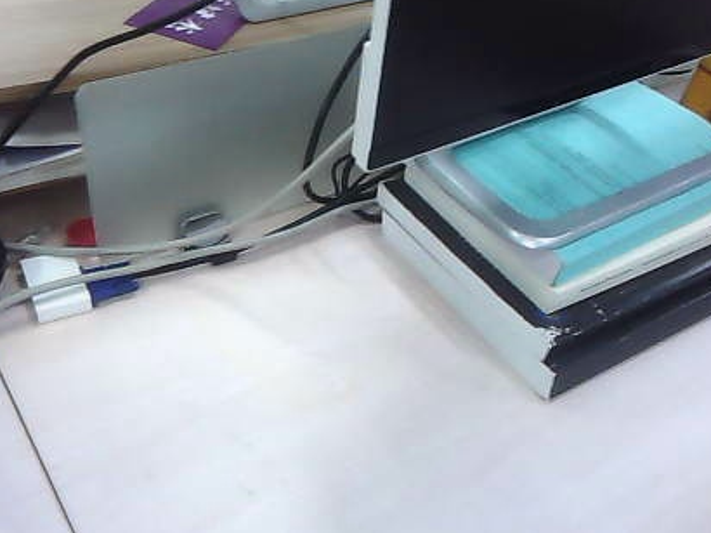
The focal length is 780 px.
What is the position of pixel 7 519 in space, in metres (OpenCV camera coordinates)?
(-0.205, 0.149, 0.460)

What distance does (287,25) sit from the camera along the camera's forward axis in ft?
2.240

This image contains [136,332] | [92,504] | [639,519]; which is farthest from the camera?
[136,332]

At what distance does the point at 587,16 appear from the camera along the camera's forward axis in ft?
1.609

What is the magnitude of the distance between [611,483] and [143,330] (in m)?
0.344

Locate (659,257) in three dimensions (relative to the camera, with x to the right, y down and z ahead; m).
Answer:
(0.236, -0.007, 0.620)

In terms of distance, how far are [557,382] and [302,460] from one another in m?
0.192

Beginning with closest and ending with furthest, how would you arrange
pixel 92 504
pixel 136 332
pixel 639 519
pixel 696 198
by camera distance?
1. pixel 92 504
2. pixel 639 519
3. pixel 136 332
4. pixel 696 198

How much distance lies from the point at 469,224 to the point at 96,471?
31.5 centimetres

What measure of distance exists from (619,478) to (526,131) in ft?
0.936

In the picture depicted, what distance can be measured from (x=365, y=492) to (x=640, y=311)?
0.847 feet

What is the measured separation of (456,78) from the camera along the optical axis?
0.451 meters

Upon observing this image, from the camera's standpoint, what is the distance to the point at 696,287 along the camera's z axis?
25.14 inches

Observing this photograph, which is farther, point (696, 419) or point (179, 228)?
point (179, 228)

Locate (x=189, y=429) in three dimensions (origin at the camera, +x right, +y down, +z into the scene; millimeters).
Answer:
(-110, 109, 521)

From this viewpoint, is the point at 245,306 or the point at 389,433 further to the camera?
the point at 245,306

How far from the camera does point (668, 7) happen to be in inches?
21.31

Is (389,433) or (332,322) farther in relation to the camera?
(332,322)

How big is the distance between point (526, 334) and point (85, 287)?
0.327 meters

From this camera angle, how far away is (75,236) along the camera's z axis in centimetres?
63.2

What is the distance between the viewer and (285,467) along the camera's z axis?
1.667 ft

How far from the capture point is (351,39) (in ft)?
2.025

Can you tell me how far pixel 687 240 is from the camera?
62.9 centimetres
